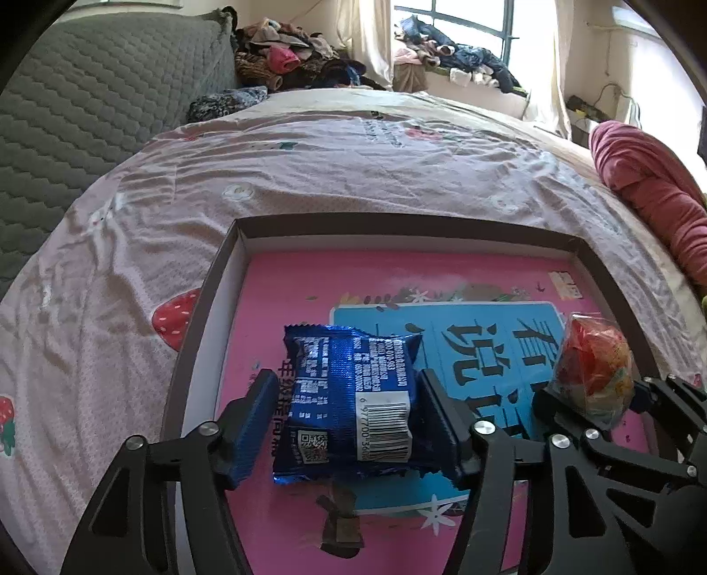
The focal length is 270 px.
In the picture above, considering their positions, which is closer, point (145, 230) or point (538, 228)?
point (538, 228)

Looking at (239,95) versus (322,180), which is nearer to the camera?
(322,180)

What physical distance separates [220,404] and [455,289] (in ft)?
0.522

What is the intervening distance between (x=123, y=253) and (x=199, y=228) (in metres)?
0.089

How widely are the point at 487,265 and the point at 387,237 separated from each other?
0.081m

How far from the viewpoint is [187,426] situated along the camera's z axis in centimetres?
9.9

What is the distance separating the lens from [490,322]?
158 mm

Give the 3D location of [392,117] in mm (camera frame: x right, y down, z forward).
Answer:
(92, -393, 477)

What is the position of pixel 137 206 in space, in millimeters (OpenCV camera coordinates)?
(-262, -120, 246)

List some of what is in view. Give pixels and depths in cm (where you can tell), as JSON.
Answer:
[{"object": "egg", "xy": [592, 367]}, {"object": "grey quilted headboard", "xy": [89, 111]}, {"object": "pale strawberry-print sheet", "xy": [354, 168], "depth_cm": 27.4}, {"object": "pink-floored box tray", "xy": [398, 224], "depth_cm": 18.4}, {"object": "blue foil snack packet", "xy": [349, 398], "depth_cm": 10.1}, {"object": "red blanket", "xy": [654, 190]}]

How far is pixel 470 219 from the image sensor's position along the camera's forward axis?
18.2cm

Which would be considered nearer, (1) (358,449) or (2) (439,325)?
(1) (358,449)

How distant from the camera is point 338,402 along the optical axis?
9.9 centimetres

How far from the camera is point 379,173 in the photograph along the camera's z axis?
0.883 feet

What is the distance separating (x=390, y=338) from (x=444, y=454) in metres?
0.059

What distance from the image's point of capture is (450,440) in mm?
70

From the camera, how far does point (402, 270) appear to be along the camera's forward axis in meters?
0.183

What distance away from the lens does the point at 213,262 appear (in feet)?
0.478
